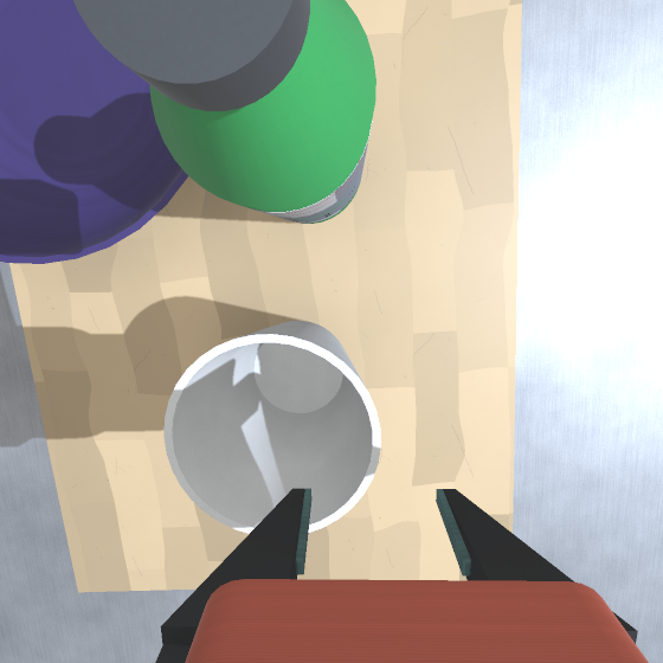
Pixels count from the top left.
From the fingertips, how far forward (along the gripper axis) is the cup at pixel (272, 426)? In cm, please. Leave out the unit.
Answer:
9.0
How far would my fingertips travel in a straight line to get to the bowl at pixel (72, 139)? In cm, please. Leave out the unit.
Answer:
22.1
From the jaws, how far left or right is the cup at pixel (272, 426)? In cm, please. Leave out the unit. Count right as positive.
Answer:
-4.5
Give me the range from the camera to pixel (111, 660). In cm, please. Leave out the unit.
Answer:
29.6
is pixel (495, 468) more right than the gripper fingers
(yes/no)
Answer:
Yes
